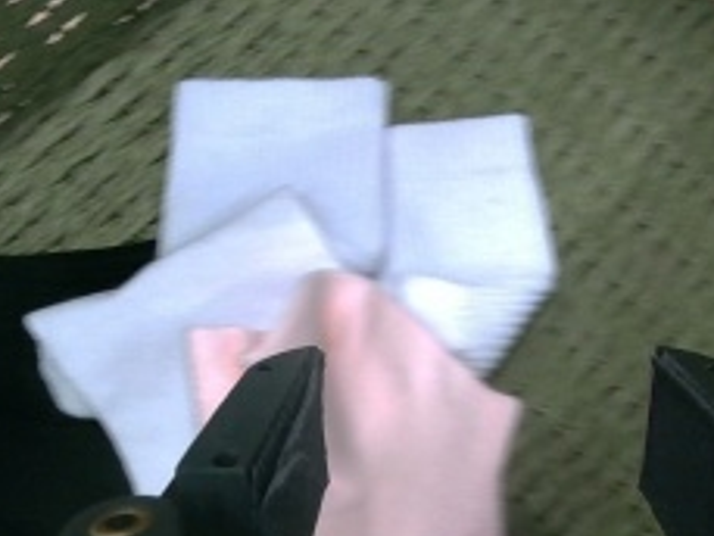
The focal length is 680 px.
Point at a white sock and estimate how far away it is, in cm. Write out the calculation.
Location: (272, 135)
Opposite edges: (169, 168), (377, 176)
Apparent size = √((377 − 169)² + (176 − 168)²) = 208 px
Physical size ≈ 6.7 cm
Depth = focal length × physical size ÷ apparent size = 680 × 6.7 ÷ 208 = 21.9 cm
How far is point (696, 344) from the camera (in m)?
0.23
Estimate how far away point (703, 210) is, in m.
0.24
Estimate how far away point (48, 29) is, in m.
0.21
